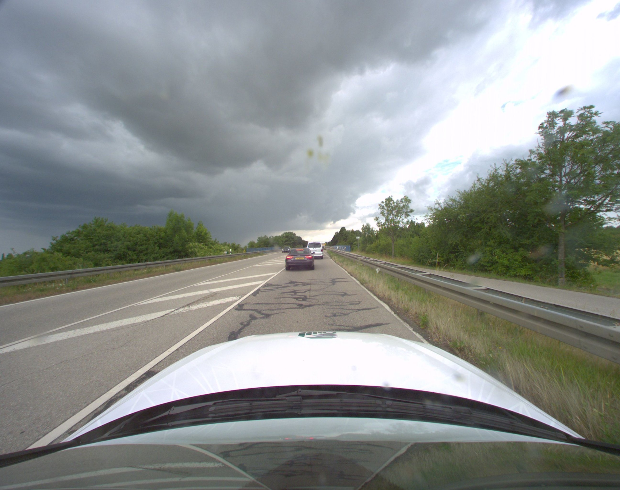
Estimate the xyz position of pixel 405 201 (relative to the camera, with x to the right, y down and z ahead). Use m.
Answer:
(8.77, -3.95, 22.27)

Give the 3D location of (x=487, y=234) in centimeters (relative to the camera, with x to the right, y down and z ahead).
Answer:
(869, -45, 1162)

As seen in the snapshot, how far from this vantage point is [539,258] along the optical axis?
31.0ft

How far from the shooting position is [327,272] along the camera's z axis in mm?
12865

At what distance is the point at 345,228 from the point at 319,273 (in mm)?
67699

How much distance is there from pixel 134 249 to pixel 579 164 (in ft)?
86.6

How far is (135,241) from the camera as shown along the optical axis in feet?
62.4

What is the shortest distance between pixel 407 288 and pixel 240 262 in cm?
2026

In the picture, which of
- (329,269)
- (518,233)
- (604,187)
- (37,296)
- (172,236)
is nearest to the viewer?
(37,296)

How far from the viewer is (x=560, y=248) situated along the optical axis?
8379 millimetres

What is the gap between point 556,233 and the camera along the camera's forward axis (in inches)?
338

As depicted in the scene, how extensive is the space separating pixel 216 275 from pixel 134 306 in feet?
22.9

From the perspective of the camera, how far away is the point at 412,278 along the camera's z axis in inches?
246

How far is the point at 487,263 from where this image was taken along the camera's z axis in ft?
36.8

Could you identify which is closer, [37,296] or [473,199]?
[37,296]

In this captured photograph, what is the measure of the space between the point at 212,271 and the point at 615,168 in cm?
1852

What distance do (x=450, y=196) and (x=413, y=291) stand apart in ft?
28.6

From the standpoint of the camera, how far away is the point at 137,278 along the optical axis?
11.8 meters

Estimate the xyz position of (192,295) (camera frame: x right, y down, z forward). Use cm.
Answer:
(-397, 166, 757)

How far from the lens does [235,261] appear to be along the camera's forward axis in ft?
83.1

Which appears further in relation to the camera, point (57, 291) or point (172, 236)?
point (172, 236)

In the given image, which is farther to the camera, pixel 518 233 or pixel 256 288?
pixel 518 233

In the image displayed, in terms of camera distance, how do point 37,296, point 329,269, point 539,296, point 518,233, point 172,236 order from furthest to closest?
1. point 172,236
2. point 329,269
3. point 518,233
4. point 37,296
5. point 539,296
